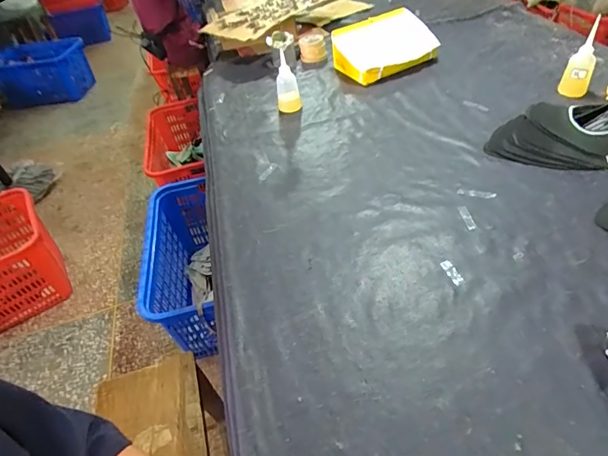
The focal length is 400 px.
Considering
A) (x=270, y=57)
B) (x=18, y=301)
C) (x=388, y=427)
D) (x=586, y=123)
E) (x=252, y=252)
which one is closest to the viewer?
(x=388, y=427)

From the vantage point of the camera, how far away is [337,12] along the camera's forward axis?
1.623m

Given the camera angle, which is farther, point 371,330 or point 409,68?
point 409,68

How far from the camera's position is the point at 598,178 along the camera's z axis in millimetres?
778

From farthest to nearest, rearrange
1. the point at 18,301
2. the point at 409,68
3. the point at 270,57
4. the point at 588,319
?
the point at 18,301 > the point at 270,57 > the point at 409,68 > the point at 588,319

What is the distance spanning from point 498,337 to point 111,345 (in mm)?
1437

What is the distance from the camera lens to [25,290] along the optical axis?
1.638 metres

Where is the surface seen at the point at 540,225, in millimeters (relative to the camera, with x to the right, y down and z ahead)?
(432, -5, 717)

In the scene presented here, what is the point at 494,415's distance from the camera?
1.631 feet

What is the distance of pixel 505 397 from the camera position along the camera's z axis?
20.07 inches

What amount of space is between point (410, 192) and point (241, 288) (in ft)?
1.297

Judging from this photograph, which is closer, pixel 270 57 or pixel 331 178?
pixel 331 178

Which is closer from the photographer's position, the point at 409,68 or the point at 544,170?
the point at 544,170

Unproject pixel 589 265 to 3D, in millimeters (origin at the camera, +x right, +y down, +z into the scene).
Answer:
(469, 61, 643)

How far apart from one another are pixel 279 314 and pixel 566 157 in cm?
69.0

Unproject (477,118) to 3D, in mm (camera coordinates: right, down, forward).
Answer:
(433, -273, 983)

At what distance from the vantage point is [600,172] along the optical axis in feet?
2.601

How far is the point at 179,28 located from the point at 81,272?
1371 millimetres

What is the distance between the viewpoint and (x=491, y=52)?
1.249m

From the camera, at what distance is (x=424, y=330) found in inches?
23.49

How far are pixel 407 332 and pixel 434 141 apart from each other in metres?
0.535

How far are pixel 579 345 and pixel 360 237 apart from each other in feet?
1.241

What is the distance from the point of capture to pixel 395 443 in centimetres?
48.9
